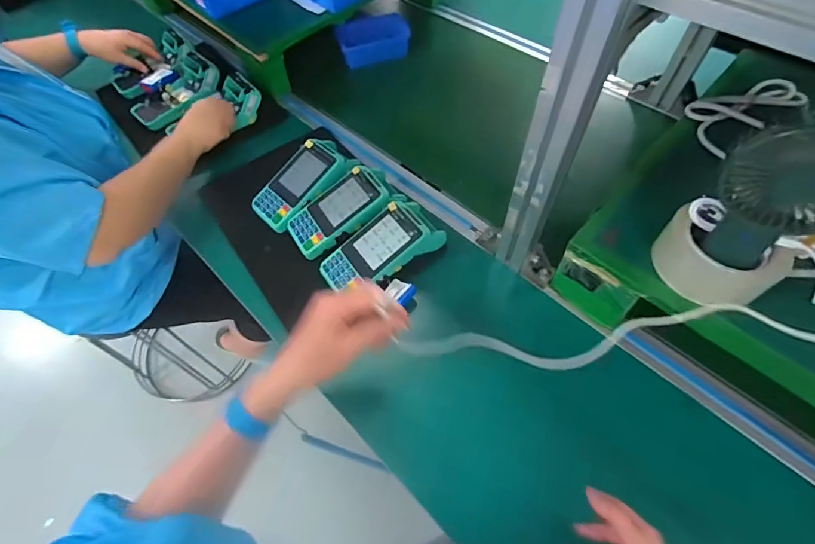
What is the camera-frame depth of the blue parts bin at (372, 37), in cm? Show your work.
Opposite edges: (339, 47), (410, 32)
Real span across the view ≈ 15.5 cm
Apparent span = √((410 - 339)² + (47 - 32)²) = 73 px
Focal length ≈ 420 px
Distance from the camera = focal length × real span / apparent span = 420 × 15.5 / 73 = 89.2 cm
